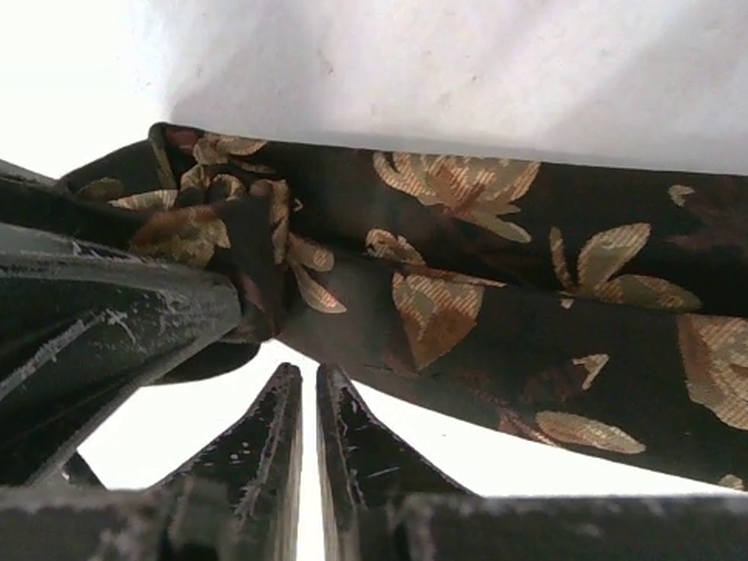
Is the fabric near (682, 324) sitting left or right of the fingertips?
Right
